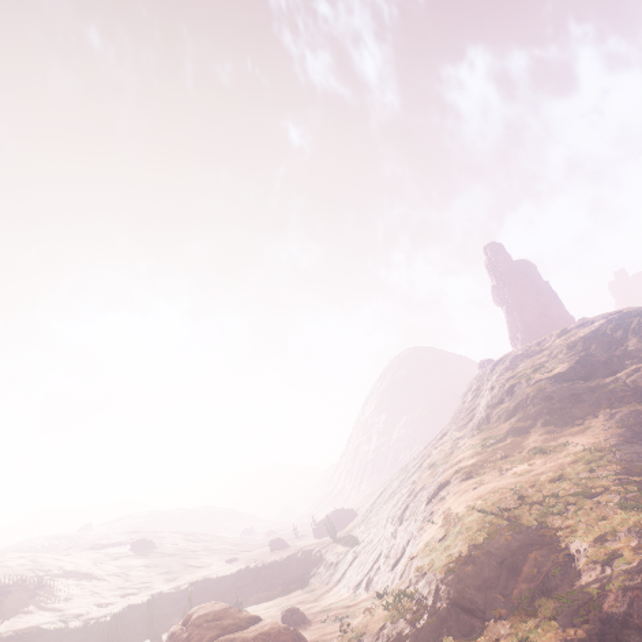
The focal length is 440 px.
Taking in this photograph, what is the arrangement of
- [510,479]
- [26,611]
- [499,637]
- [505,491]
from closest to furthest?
1. [499,637]
2. [505,491]
3. [510,479]
4. [26,611]

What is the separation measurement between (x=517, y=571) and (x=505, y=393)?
126 ft

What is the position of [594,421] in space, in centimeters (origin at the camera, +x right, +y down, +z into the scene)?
(2663, 997, 4179)

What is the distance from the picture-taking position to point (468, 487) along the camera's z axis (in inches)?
1422

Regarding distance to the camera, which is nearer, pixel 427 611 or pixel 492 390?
pixel 427 611

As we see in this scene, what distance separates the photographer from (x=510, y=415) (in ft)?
170

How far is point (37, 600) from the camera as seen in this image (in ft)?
216

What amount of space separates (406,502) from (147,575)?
181 ft

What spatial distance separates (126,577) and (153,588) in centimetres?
975

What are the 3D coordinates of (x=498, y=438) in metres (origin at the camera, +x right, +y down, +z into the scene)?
(19.07, 12.77, 46.40)

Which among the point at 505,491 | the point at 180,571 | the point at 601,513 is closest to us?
the point at 601,513

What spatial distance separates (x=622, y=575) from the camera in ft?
66.5

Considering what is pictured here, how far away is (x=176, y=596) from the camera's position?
6605cm

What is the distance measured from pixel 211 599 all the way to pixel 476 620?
185 ft

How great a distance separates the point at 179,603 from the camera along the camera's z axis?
64.9 meters

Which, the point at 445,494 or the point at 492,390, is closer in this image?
the point at 445,494

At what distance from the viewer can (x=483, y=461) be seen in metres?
41.1

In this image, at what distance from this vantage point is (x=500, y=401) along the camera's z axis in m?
58.0

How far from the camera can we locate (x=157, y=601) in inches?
2551

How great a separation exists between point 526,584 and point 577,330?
54761mm

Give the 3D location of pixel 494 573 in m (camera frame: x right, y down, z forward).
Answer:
(9.40, 13.75, 23.42)

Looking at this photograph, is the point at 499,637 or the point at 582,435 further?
the point at 582,435

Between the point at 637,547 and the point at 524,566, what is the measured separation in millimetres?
5512
